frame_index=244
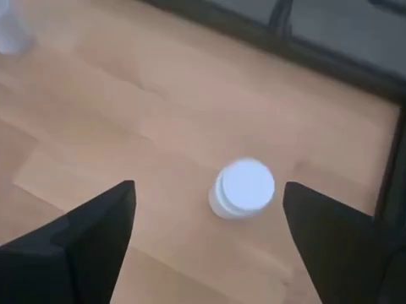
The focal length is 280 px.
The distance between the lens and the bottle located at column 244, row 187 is 7.3 inches.
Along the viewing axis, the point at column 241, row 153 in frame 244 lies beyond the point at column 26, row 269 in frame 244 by 9.0 inches.
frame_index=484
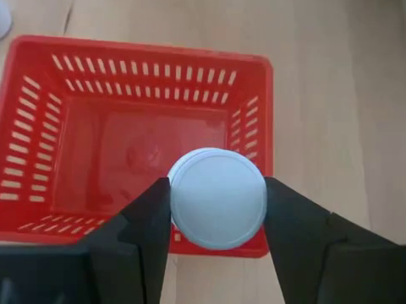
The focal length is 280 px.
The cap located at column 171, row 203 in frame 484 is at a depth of 3.8 inches.
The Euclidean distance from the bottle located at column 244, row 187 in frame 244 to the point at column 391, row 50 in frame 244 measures 10.3 inches.
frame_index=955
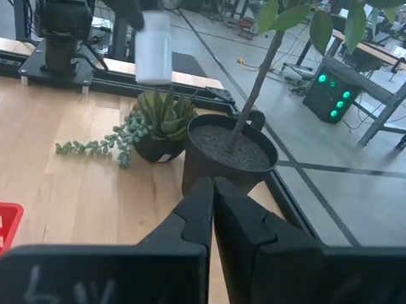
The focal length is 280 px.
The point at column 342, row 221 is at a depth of 76.0 inches.
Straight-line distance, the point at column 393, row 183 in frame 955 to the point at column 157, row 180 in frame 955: 114.1 inches.
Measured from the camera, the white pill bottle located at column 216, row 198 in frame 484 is 3.9 inches away.
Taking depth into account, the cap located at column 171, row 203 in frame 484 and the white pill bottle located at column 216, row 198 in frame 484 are 0.6 inches apart.
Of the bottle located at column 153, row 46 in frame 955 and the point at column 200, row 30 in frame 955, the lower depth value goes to the bottle located at column 153, row 46 in frame 955.
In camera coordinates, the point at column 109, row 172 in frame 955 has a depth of 14.8 inches.
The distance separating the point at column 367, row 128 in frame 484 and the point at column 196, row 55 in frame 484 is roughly 6.1 inches.
